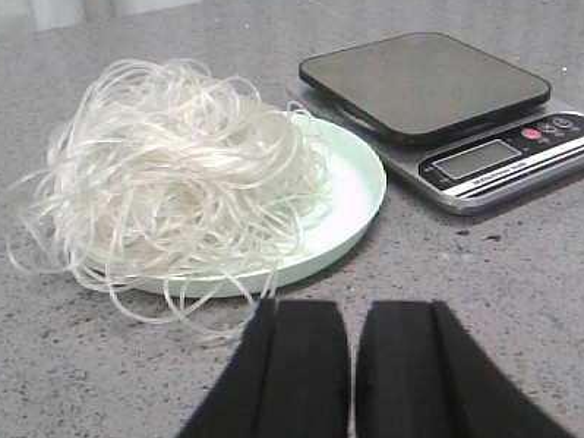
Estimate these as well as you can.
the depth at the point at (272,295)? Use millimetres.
361 mm
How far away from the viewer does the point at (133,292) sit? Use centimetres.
37.3 cm
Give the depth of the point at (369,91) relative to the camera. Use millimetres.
473 mm
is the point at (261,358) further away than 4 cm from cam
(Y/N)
Y
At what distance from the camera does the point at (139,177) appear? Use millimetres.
348 mm
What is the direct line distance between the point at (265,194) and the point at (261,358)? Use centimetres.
27.5 cm
